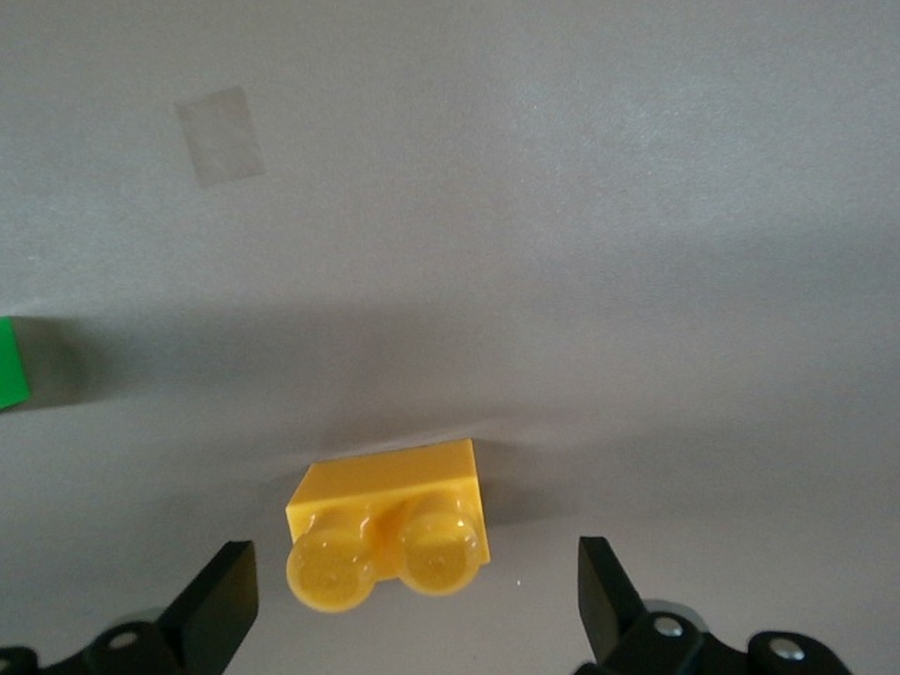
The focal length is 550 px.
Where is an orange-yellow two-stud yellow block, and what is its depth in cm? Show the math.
Position in the image: (395, 513)
Endpoints: (294, 542), (482, 513)
Span in pixels = sqrt((482 - 294)**2 + (542 - 513)**2) = 190 px
Actual span ~ 5.8 cm
Depth = focal length * actual span / span in pixels = 550 * 5.8 / 190 = 16.8 cm
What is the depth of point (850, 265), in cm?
20.4
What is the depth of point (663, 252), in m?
0.199
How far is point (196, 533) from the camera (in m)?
0.208
